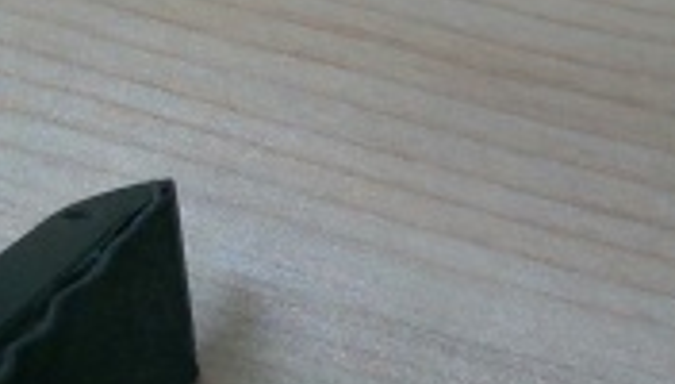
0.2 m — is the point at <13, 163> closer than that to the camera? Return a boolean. true
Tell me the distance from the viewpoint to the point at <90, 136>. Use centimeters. Close to 11.9 cm.
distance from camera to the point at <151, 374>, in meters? The point at <151, 374> sits about 0.081 m away.
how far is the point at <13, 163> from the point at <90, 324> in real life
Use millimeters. 54 mm or so.
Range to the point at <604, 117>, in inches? Close to 4.2 in.
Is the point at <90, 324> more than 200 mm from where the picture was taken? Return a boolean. false
